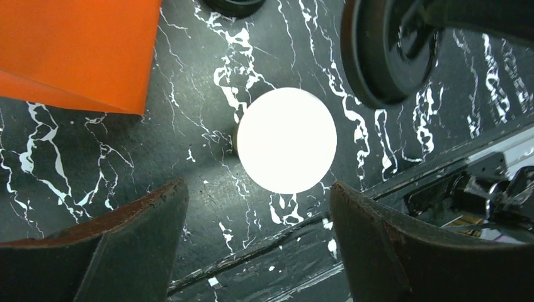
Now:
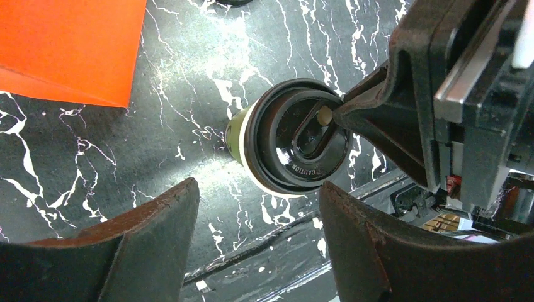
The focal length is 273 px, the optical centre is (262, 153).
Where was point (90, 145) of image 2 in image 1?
[111, 150]
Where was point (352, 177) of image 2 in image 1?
[361, 177]
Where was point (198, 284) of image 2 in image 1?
[210, 281]
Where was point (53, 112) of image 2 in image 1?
[80, 121]
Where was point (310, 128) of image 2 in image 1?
moved
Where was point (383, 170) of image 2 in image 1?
[394, 170]
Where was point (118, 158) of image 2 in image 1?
[135, 161]
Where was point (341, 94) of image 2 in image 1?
[346, 96]
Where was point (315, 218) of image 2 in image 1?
[324, 219]
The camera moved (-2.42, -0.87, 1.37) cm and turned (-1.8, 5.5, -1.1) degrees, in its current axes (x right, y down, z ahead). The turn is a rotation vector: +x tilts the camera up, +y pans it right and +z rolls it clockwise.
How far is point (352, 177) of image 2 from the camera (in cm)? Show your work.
In image 1: (361, 177)
Lens distortion: small
With the camera's turn undone = (361, 177) rotated by (1.8, -5.5, 1.1) degrees = (332, 169)
Disparity in x = 332 - 352 = -20 px
Pixels from centre = 332 - 262 = 70 px
Depth = (focal length · move right - pixels from centre · move ahead) / disparity = (273 · (-2.42) - 70 · 1.37) / (-20) = (-660.66 - 95.9) / (-20) = -756.56 / (-20) = 37.8 cm
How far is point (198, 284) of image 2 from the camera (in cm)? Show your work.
In image 1: (210, 281)
Lens distortion: small
With the camera's turn undone = (210, 281) rotated by (1.8, -5.5, 1.1) degrees = (181, 272)
Disparity in x = 181 - 198 = -17 px
Pixels from centre = 181 - 262 = -81 px
Depth = (focal length · move right - pixels from centre · move ahead) / disparity = (273 · (-2.42) - (-81) · 1.37) / (-17) = (-660.66 - (-110.97)) / (-17) = -549.69 / (-17) = 32.3 cm
